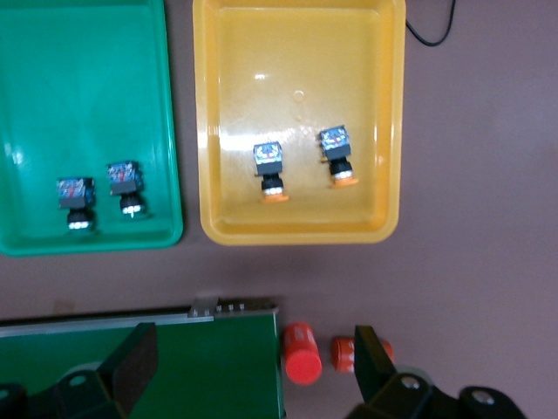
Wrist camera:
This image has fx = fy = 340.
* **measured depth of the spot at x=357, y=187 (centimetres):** 48
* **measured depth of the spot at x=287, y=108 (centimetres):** 46
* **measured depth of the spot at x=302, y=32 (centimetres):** 44
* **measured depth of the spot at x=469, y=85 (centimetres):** 46
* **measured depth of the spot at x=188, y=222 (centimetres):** 47
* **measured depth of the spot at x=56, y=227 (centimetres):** 47
